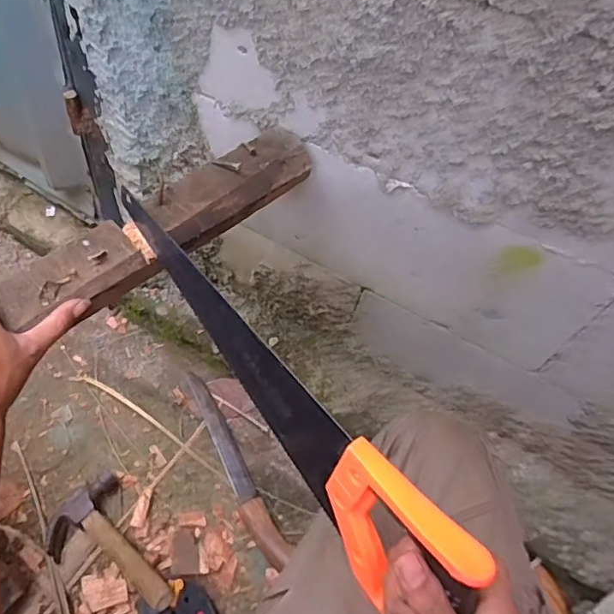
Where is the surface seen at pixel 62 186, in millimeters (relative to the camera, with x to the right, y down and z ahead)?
(-429, -211, 878)

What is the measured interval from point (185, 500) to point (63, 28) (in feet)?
2.24

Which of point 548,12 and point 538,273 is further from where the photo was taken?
point 538,273

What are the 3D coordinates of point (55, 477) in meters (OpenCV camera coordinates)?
(-0.384, 0.257, 0.805)

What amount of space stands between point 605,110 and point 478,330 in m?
0.32

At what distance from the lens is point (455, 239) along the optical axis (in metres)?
0.61

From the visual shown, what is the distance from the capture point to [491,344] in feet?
2.32

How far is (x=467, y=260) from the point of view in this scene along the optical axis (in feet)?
2.06

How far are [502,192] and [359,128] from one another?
15.0 cm

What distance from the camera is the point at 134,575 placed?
68.6cm

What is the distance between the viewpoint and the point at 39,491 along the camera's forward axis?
0.79m

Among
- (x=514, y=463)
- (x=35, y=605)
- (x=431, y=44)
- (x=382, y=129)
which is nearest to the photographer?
(x=431, y=44)

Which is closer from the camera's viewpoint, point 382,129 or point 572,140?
point 572,140

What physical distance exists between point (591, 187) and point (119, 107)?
0.55 metres

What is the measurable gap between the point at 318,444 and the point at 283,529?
474mm

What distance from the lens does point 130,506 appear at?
798mm

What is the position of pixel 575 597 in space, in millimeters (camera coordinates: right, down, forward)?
(342, 373, 814)

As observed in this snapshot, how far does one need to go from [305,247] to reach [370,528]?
41.2 cm

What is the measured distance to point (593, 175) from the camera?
481mm

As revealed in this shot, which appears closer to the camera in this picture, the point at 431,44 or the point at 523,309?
the point at 431,44

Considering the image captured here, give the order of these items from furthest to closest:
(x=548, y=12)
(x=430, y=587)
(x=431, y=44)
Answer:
(x=431, y=44), (x=548, y=12), (x=430, y=587)

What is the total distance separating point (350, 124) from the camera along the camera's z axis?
1.820ft

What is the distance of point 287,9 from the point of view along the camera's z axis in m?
0.49
